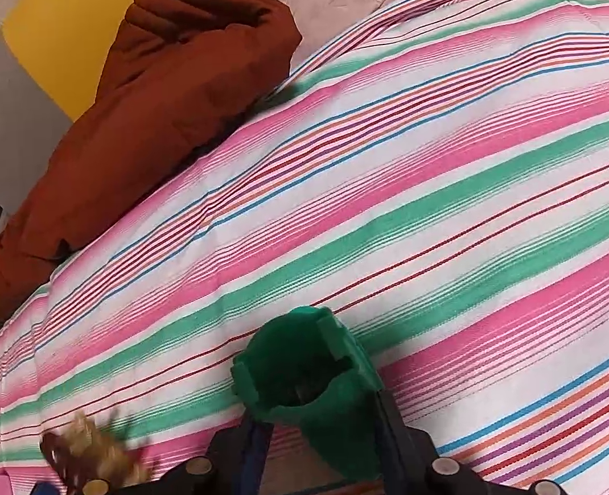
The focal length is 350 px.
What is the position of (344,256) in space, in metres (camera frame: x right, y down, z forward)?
(0.018, 0.004, 0.159)

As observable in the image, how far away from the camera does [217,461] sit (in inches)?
2.81

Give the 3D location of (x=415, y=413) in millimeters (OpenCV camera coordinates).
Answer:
(42, 61, 115)

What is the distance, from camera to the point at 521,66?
0.548ft

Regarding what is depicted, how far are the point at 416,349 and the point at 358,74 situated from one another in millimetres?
181

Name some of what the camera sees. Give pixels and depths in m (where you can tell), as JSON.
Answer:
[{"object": "green plastic cup", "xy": [324, 392]}, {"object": "bed", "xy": [527, 181], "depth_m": 0.136}]

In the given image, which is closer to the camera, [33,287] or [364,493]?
[364,493]

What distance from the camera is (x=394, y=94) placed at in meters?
0.194

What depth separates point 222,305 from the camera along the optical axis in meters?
0.176

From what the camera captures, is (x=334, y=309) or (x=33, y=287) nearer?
(x=334, y=309)

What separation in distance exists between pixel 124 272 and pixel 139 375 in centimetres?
8.0

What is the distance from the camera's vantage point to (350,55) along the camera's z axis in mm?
232

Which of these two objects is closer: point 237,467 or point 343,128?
point 237,467

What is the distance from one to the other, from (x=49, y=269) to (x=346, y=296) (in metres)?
0.344

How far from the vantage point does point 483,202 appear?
0.142 metres

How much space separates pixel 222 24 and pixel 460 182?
21.1 cm

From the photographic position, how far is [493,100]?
0.537 feet

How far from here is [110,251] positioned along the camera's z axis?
0.807ft
